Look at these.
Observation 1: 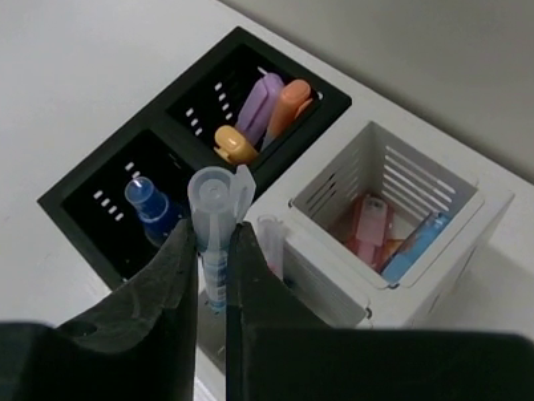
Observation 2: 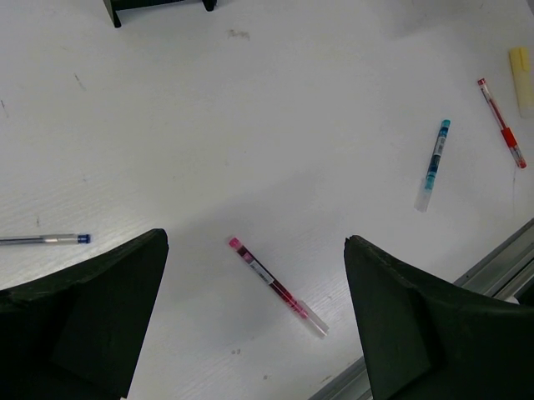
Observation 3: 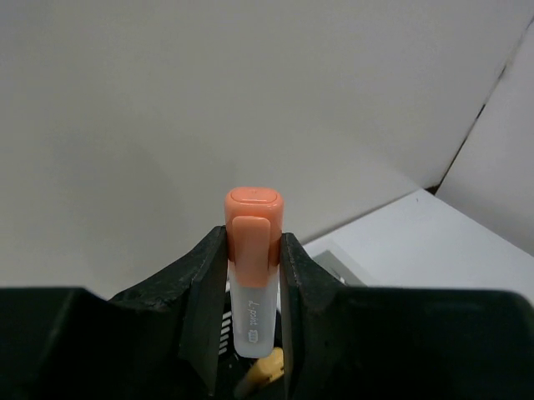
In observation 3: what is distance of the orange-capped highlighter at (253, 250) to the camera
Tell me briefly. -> Close to 0.140m.
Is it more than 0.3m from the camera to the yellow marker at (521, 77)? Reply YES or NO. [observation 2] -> YES
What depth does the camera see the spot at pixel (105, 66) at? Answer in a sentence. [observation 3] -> It's about 0.206m away.
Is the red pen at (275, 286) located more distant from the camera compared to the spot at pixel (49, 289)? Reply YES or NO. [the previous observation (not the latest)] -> YES
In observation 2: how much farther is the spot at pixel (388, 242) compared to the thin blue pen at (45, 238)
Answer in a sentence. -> The spot at pixel (388, 242) is 0.120m farther back.
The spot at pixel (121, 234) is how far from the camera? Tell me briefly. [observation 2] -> 0.296m from the camera.
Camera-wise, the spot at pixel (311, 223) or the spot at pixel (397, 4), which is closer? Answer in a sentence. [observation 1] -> The spot at pixel (311, 223) is closest.
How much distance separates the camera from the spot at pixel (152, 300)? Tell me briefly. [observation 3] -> Roughly 0.071m from the viewpoint.
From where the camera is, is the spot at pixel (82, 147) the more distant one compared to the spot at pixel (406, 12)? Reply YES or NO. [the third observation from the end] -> YES
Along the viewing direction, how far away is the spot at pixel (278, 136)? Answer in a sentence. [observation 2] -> Its depth is about 0.365m.
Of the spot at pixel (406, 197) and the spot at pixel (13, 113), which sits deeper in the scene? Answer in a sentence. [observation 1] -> It would be the spot at pixel (13, 113).
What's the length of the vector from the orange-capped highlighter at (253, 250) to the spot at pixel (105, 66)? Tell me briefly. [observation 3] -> approx 0.158m
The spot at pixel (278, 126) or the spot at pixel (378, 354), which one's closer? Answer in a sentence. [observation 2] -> The spot at pixel (378, 354) is in front.
